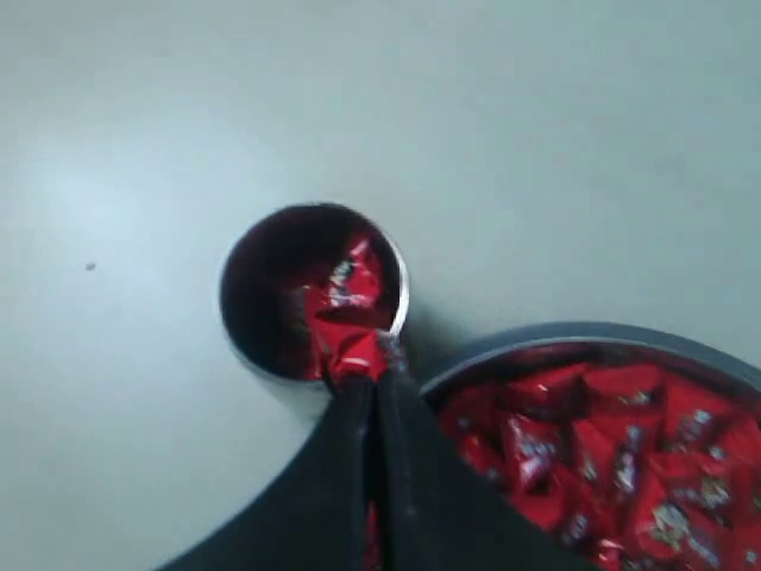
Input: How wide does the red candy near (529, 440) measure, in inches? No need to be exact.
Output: ~1 inch
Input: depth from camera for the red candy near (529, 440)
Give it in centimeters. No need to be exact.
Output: ~23 centimeters
